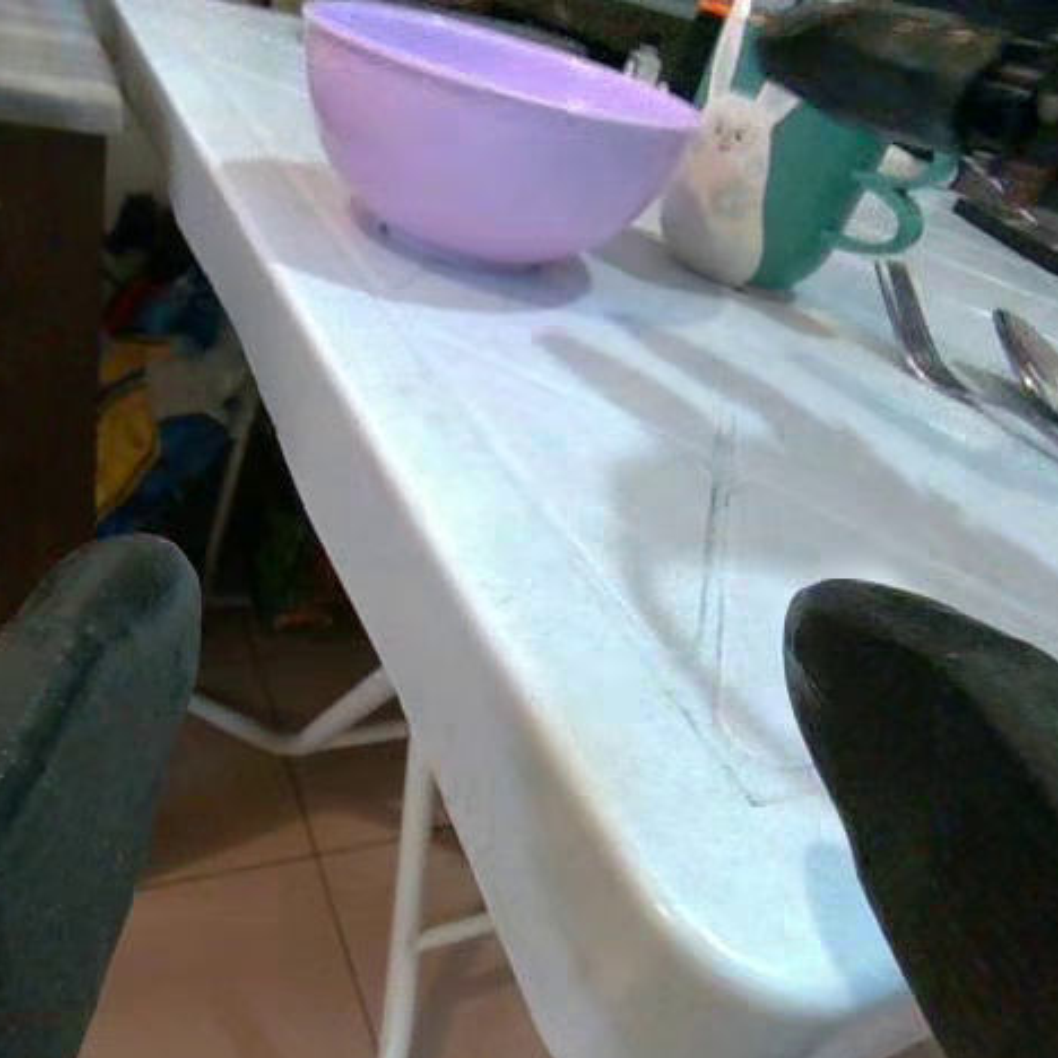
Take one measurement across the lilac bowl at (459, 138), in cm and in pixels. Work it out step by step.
Physical size ≈ 11.3 cm
Endpoints: (312, 94), (651, 197)
Size in pixels = √((651 − 312)² + (197 − 94)²) = 354 px
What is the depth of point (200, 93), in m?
0.426
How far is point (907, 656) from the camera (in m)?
0.079
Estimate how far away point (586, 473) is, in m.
0.226
